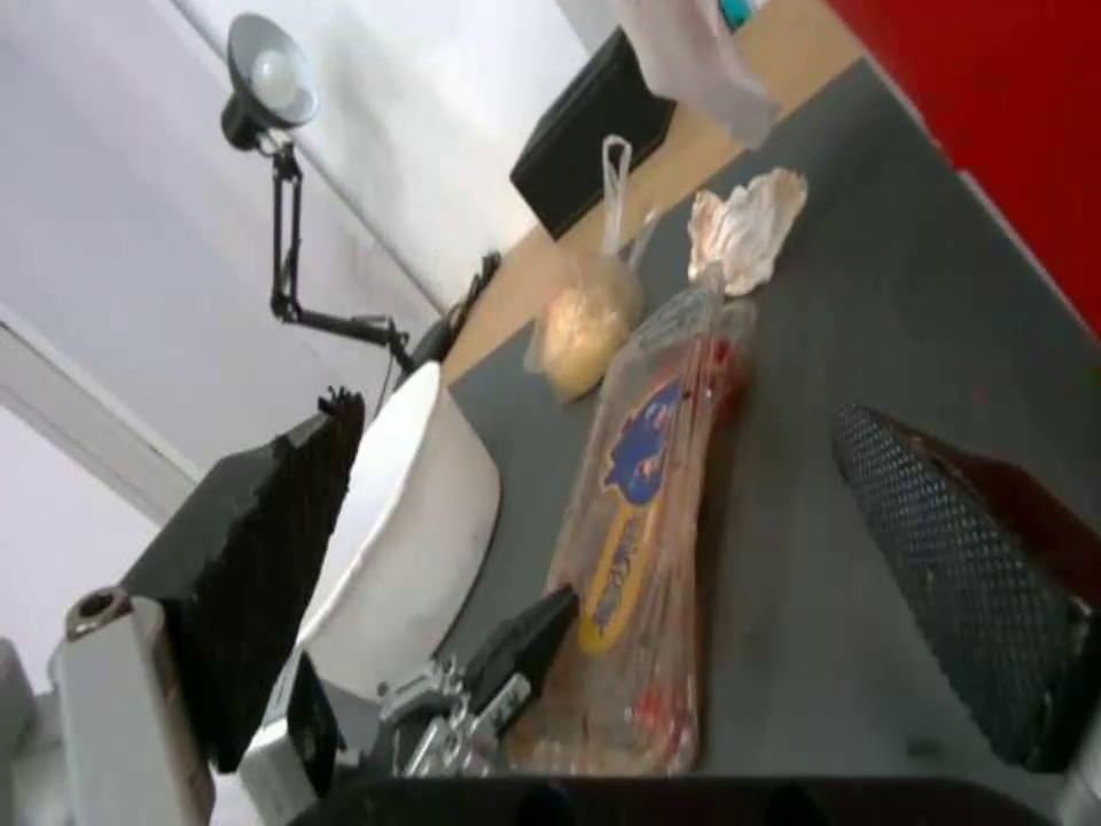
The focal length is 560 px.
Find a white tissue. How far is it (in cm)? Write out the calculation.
Location: (740, 233)
Endpoints: (694, 204), (782, 244)
Apparent size = sqrt((782 - 694)**2 + (244 - 204)**2) = 97 px
True size ~ 5.9 cm
Distance from the camera = focal length * true size / apparent size = 560 * 5.9 / 97 = 34.1 cm
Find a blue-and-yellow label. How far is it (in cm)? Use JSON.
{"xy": [637, 457], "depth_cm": 29.7}
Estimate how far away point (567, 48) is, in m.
0.759
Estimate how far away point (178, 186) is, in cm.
107.0
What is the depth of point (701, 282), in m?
0.362
